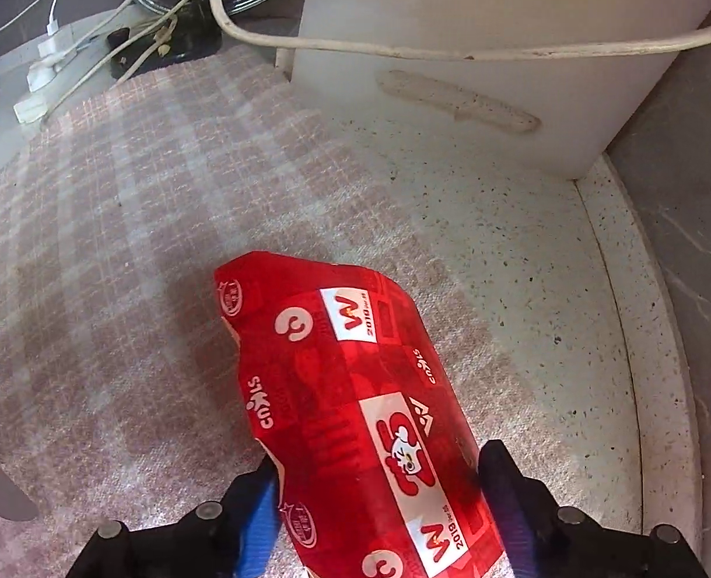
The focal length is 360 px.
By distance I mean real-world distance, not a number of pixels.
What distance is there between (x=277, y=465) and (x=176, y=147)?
21.9 cm

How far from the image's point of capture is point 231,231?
0.189 m

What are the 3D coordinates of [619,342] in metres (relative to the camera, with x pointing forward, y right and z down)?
(0.218, 0.200, 0.033)

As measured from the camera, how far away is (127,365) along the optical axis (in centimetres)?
14.5

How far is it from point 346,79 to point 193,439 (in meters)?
0.263

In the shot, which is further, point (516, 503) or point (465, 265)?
point (465, 265)

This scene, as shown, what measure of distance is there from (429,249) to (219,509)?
0.541 ft

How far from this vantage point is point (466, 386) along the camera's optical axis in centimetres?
16.9

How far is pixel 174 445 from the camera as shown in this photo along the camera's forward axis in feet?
0.435

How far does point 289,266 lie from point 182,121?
0.636 feet

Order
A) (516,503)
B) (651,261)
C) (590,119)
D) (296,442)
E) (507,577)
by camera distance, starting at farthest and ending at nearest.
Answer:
(590,119) > (651,261) > (507,577) > (296,442) > (516,503)

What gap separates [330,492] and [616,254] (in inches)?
11.30

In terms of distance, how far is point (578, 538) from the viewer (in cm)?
5.3

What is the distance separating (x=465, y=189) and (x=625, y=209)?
14.5 cm

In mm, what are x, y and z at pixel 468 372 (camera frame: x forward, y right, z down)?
(172, 57, 42)

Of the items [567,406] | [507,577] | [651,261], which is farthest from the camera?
[651,261]

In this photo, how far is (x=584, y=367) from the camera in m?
0.200

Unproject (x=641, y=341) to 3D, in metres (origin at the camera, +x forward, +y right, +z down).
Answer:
(0.202, 0.211, 0.030)

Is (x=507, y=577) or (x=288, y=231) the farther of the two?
(x=288, y=231)

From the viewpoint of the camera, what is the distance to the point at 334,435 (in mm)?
96

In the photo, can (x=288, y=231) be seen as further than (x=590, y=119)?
No

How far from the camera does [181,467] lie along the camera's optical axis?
0.129 m

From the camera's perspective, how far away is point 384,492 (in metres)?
0.089
